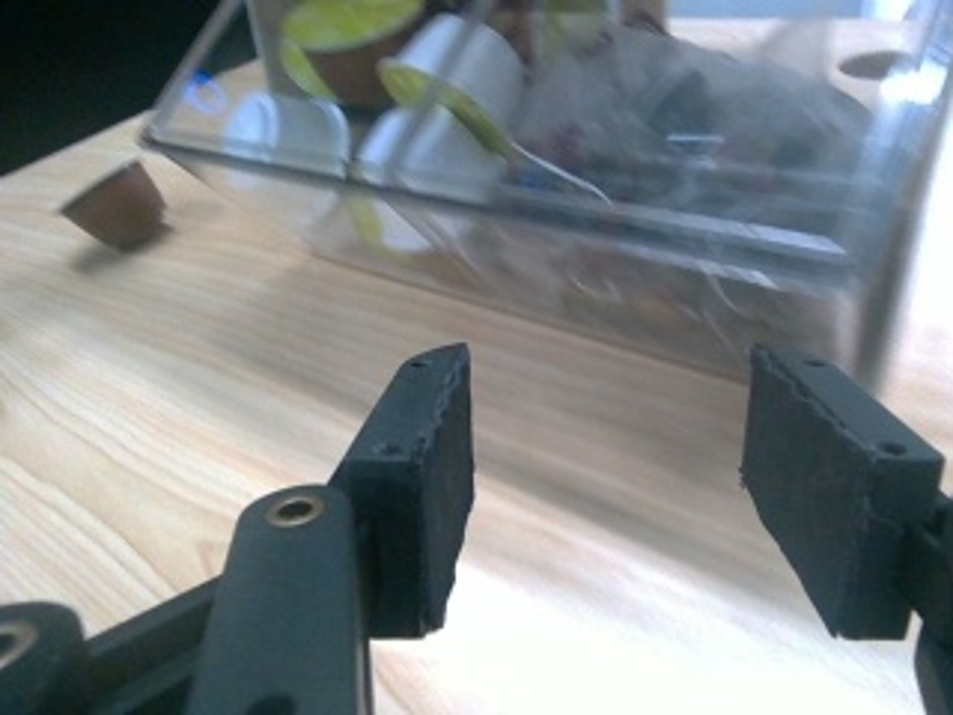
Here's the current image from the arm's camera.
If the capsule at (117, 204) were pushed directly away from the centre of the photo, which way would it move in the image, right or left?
Left

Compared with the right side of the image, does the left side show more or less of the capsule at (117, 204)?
More

